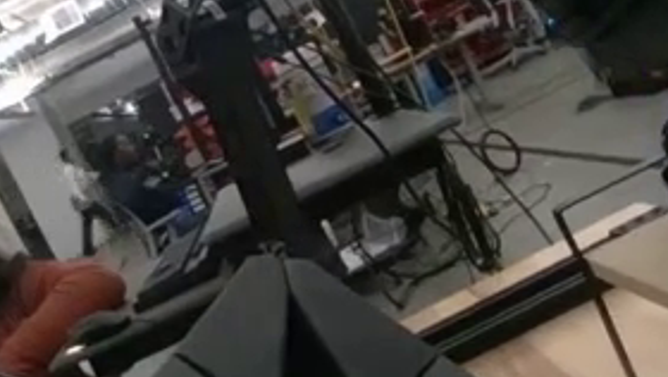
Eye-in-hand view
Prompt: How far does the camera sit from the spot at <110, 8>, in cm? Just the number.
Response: 433

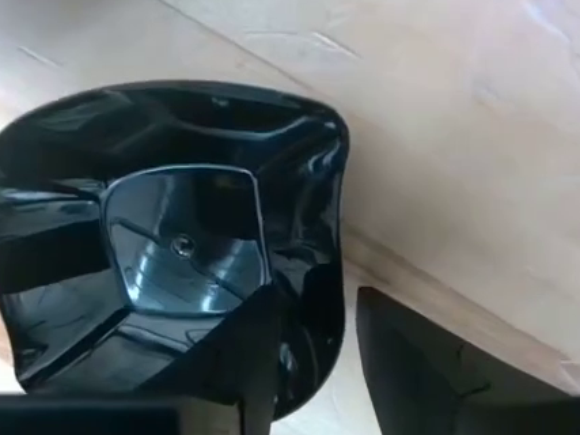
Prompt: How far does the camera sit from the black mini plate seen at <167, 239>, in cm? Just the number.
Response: 11

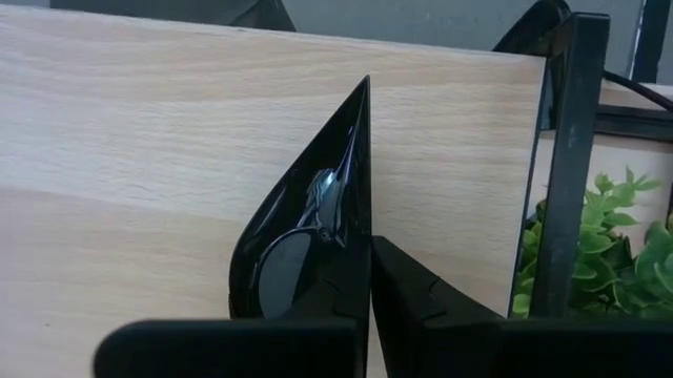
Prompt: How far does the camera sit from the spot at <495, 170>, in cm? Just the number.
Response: 14

